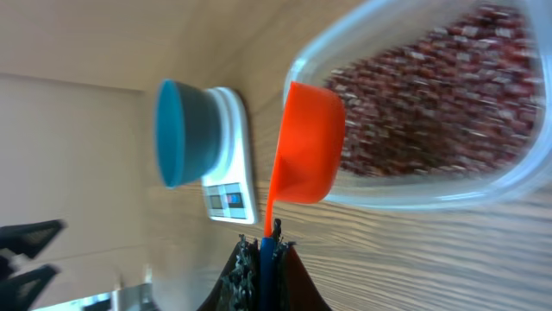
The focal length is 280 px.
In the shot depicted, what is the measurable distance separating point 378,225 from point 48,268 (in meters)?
0.395

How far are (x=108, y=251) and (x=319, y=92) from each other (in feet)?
3.920

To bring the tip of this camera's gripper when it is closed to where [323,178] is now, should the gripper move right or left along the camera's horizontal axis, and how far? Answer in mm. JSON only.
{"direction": "right", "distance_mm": 23}

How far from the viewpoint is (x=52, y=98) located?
37.07 inches

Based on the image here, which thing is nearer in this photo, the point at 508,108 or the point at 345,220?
the point at 508,108

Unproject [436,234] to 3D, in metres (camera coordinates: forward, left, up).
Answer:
(0.205, -0.120, -0.059)

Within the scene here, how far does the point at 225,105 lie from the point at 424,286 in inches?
12.72

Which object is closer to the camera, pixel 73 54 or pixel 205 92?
pixel 205 92

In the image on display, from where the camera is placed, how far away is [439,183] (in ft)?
0.587

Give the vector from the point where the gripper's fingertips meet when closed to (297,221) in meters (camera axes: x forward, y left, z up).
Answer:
(0.241, -0.029, -0.045)

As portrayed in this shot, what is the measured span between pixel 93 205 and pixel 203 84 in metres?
0.766

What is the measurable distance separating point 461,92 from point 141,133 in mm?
1158

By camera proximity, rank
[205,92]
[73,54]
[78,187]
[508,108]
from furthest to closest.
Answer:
[78,187]
[73,54]
[205,92]
[508,108]

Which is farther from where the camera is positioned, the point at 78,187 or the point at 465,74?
the point at 78,187

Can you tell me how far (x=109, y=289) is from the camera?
3.450 ft

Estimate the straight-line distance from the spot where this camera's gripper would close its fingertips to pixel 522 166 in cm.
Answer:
13.4

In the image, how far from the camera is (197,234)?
0.625 meters

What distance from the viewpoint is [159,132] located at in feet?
1.633

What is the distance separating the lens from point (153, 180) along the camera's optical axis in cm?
98.9

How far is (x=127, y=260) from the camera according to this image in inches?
42.92

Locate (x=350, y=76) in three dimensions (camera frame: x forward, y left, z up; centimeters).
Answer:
(21.4, -5.9, 6.0)

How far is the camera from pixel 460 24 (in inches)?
6.31

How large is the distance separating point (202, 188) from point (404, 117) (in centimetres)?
47.9

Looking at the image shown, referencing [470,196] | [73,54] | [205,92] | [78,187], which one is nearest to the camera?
[470,196]

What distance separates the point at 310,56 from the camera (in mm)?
206

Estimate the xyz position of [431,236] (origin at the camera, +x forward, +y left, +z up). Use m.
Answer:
(0.208, -0.118, -0.061)

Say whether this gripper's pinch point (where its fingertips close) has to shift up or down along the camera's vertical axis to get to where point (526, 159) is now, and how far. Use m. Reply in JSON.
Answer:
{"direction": "up", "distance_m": 0.032}
